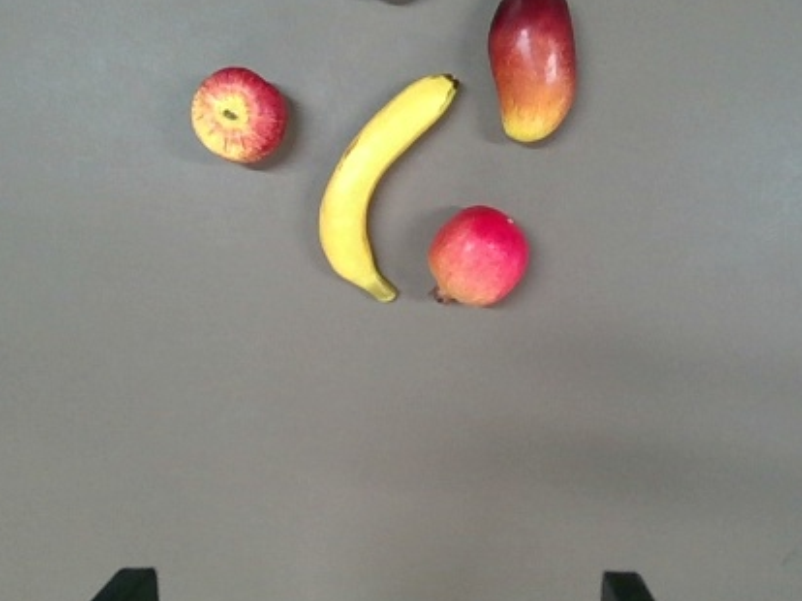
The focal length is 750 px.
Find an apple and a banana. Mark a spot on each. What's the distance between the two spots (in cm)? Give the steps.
Apple: at (237, 105), depth ≈ 56.7 cm
Banana: at (423, 103), depth ≈ 59.2 cm
Difference in the image plane ≈ 14.1 cm
Depth difference = 59.2 - 56.7 = 2.5 cm
Straight-line distance = √(difference in the image plane² + depth difference²) = √(14.1² + 2.5²) = 14.3 cm
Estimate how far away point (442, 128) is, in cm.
63.1
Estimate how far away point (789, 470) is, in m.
0.67
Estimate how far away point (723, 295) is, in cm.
64.8
